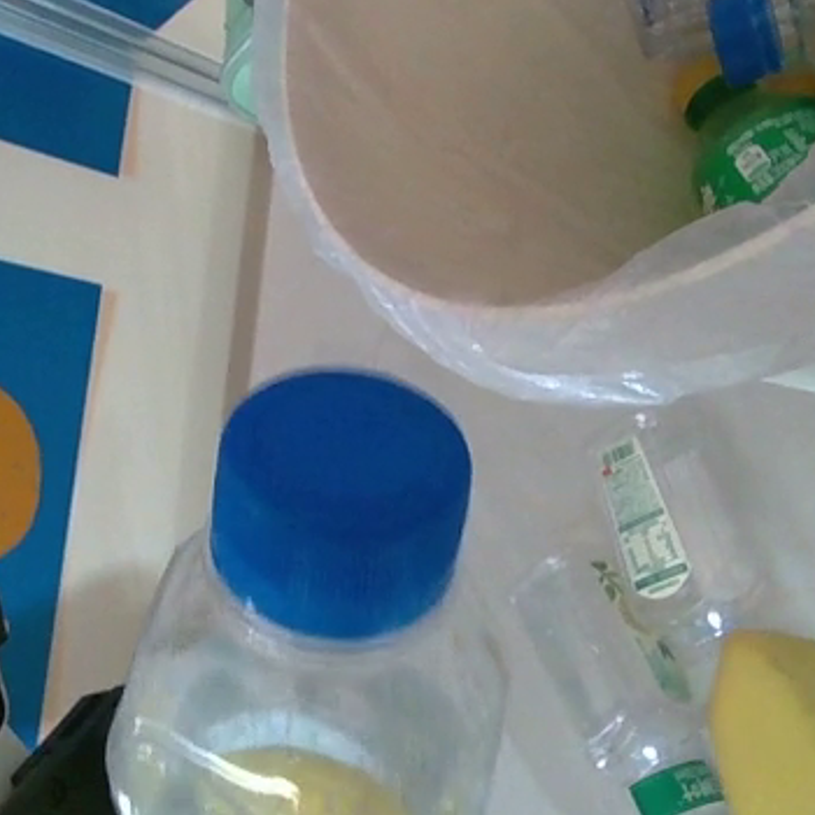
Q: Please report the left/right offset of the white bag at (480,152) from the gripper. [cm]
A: 5.6cm right.
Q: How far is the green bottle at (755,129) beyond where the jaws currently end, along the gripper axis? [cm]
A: 28.3cm.
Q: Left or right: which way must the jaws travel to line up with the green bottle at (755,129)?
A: Right.
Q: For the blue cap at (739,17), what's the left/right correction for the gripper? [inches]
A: 5.4in right.
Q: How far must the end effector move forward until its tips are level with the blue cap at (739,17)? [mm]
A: 257mm.
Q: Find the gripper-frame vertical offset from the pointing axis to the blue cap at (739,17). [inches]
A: 1.3in up.
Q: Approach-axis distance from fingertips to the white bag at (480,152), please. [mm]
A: 270mm.
